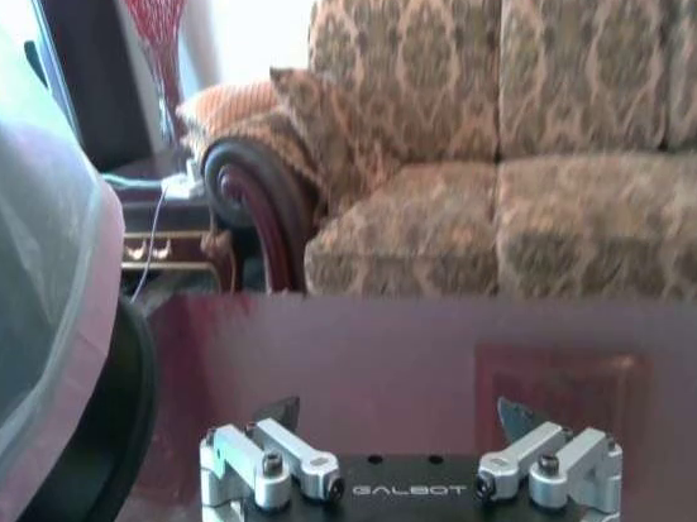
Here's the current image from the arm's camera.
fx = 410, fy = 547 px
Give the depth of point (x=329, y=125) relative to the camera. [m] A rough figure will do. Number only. 1.3
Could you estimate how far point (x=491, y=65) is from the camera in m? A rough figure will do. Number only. 1.5
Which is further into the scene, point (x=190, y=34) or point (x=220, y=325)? point (x=190, y=34)
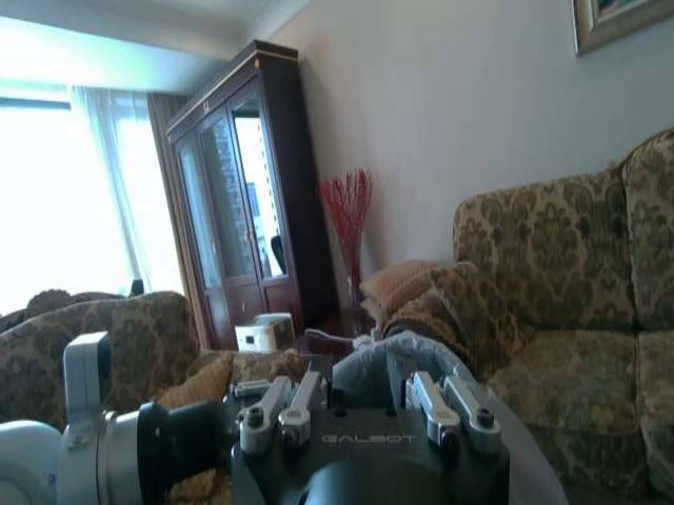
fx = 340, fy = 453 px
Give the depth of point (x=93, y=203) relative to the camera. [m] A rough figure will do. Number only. 3.2
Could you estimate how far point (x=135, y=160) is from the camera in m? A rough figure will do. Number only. 3.4
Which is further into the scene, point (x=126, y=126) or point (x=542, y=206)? point (x=126, y=126)
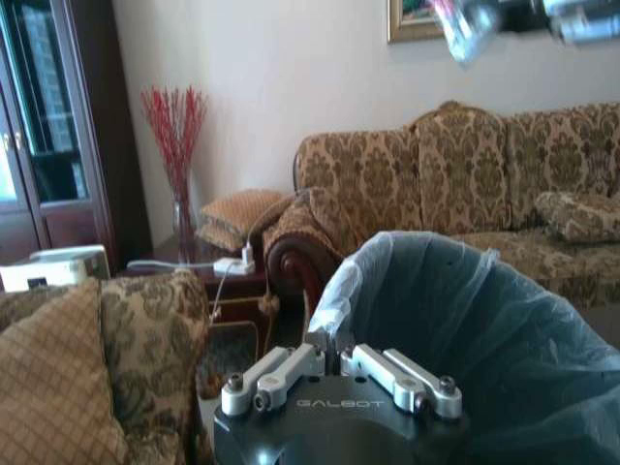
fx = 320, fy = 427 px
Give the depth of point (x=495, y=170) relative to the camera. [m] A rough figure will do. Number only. 1.9
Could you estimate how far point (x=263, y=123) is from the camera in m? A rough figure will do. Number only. 2.2
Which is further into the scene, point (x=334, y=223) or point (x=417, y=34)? point (x=417, y=34)
